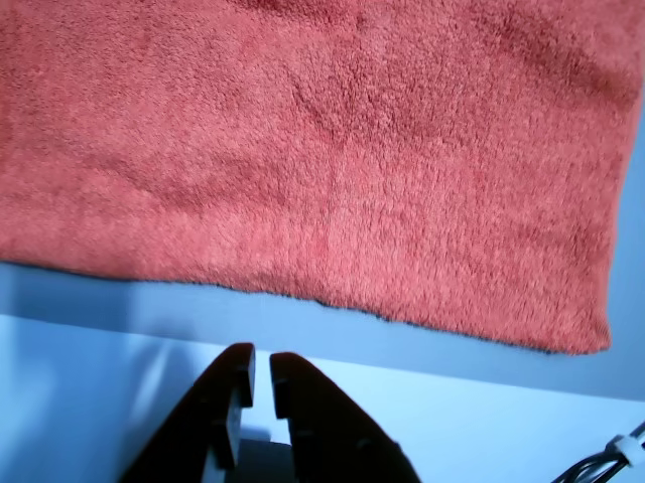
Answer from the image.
Camera distance of the spot at pixel (211, 18) (m)?
~0.165 m
depth from camera for the spot at pixel (389, 19)
In m, please.
~0.162 m
Checking: how far is the spot at pixel (501, 155) from my camera right now (m)?
~0.187 m
Could you check which is nearer to the camera, the spot at pixel (392, 362) or the spot at pixel (467, 22)?
the spot at pixel (467, 22)
0.1 m: is the spot at pixel (38, 191) farther than that from the camera? Reply YES or NO.
YES
How far is the spot at pixel (211, 18) located from the spot at pixel (248, 197) (m)?
~0.085 m
please estimate depth for the spot at pixel (248, 197)
In m, please.
~0.174 m
